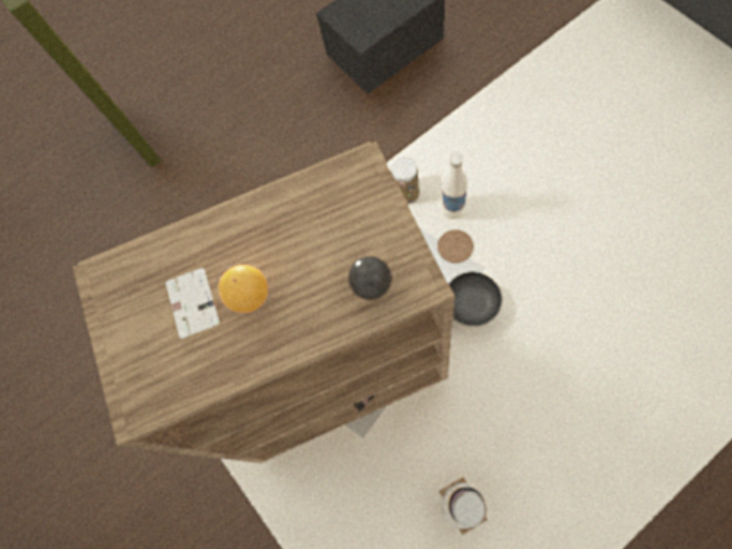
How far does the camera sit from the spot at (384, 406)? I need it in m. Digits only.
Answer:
1.22
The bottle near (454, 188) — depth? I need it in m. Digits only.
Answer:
1.25
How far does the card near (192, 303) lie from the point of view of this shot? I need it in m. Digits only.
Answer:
0.75
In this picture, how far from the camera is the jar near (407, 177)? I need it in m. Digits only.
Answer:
1.30
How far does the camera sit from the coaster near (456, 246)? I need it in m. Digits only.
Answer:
1.35
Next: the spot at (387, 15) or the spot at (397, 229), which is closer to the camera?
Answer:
spot at (397, 229)
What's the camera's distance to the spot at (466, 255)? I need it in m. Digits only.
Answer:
1.34
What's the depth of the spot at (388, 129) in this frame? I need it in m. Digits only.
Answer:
2.46
